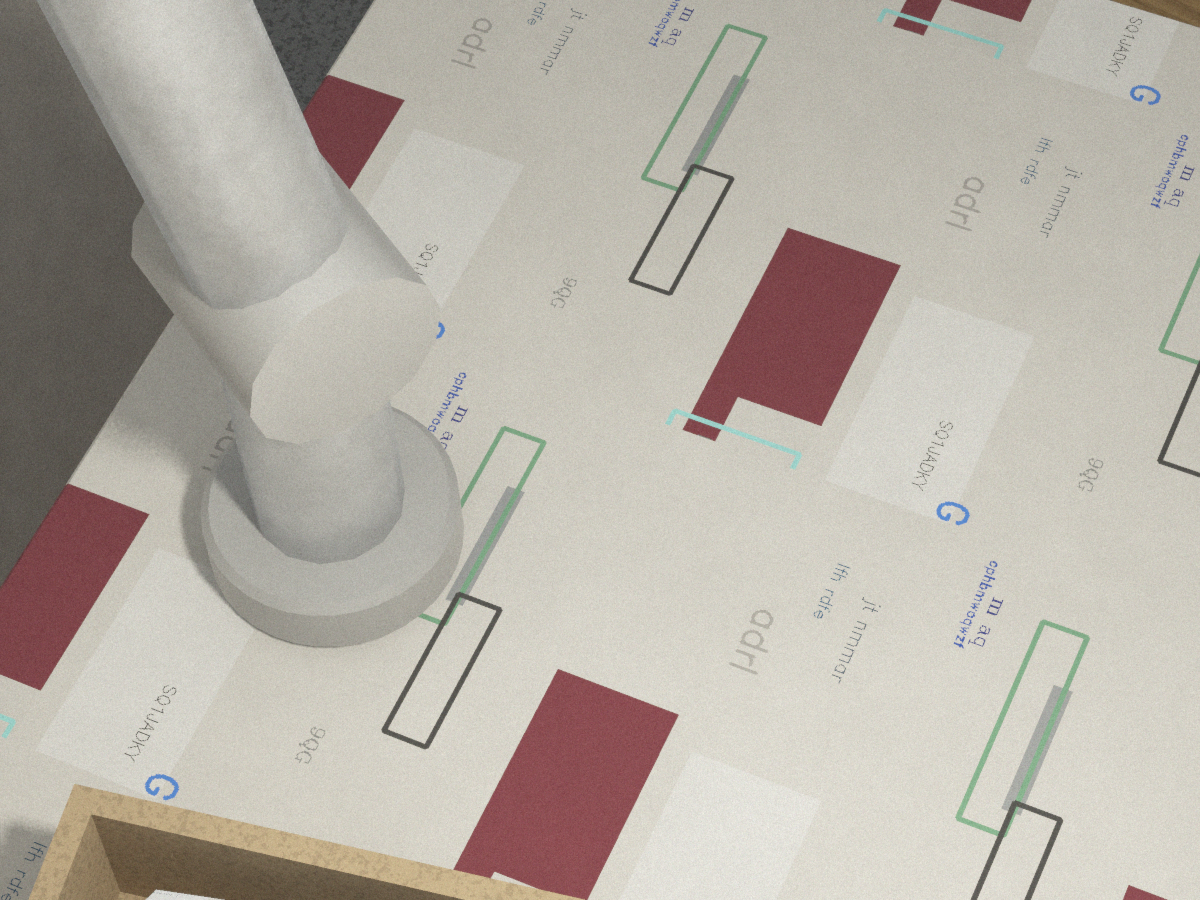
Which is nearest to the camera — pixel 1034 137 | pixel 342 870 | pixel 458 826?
pixel 342 870

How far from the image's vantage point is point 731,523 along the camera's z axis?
4.722 ft

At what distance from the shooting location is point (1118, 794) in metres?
1.357

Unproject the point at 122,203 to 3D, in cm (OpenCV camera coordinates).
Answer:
(-30.5, -15.7, 204.1)

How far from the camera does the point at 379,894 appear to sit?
4.192ft

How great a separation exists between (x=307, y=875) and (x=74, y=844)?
0.094 meters

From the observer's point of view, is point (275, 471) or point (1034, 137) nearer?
point (275, 471)

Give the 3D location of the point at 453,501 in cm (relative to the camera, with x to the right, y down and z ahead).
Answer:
(-6.5, 2.3, 141.2)

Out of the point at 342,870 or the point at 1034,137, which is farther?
the point at 1034,137

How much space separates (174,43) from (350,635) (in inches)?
15.21

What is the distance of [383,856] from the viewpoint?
1.272m

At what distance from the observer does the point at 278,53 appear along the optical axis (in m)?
2.566

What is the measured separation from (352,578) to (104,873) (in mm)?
169

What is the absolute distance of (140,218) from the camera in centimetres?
127.0

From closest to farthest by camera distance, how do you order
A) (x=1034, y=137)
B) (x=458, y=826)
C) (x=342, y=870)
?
(x=342, y=870) < (x=458, y=826) < (x=1034, y=137)

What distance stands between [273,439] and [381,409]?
0.159 feet

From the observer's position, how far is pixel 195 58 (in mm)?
1096

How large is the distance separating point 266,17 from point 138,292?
1.763ft

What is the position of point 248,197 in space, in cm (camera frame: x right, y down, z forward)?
(-12.9, -9.2, 116.9)

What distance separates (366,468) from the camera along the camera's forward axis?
1.349m

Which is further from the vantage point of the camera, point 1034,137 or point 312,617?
point 1034,137

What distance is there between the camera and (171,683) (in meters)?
1.405

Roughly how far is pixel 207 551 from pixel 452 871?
22.8 centimetres
